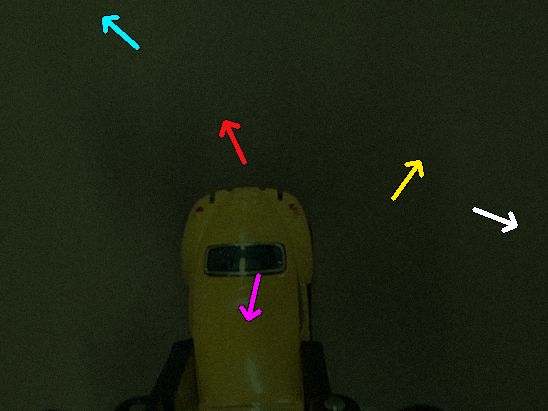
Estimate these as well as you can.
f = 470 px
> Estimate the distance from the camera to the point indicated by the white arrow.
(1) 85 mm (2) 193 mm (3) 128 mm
2
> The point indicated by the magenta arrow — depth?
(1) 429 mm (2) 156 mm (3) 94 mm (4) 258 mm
2
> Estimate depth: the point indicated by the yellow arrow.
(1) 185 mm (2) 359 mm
1
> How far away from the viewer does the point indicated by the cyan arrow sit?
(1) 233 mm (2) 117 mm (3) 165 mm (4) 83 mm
3
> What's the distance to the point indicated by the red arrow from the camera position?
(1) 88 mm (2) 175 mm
2
